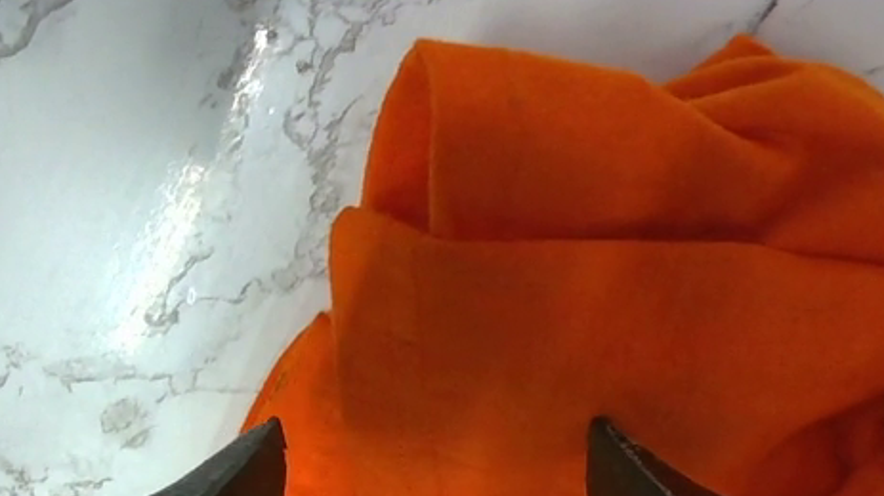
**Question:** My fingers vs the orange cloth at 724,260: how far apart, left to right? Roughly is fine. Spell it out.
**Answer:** right by fifty-three millimetres

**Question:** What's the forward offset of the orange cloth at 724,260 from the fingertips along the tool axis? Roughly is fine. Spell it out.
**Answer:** eighteen millimetres

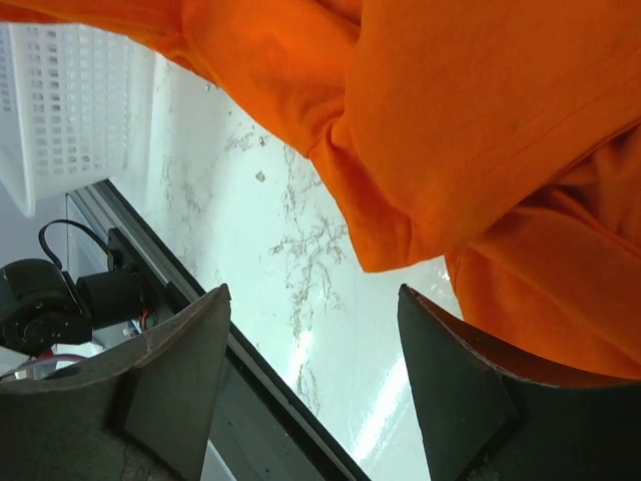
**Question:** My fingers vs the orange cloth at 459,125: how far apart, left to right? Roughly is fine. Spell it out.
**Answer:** right by fifty-one millimetres

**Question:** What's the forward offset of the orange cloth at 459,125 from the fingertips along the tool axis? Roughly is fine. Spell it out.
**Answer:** thirty-seven millimetres

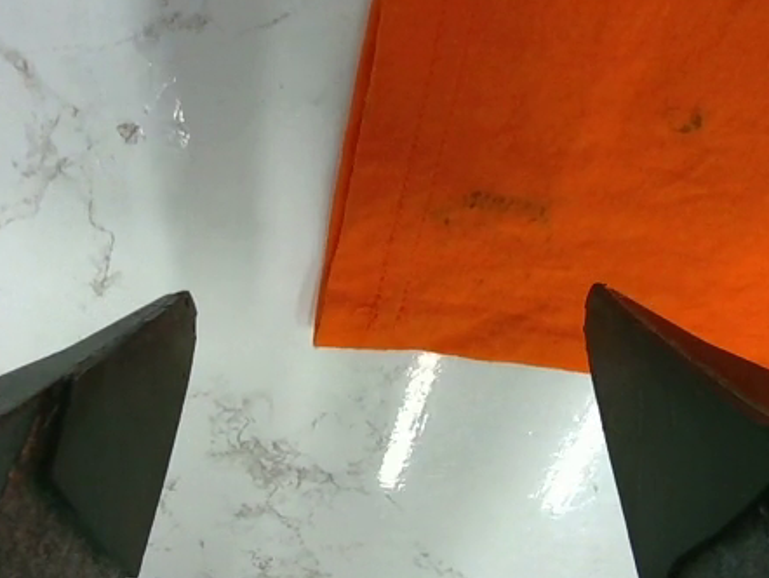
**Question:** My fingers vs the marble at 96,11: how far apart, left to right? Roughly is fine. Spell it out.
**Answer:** left by sixty millimetres

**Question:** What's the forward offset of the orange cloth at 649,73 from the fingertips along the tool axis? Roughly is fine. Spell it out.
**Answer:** forty-two millimetres

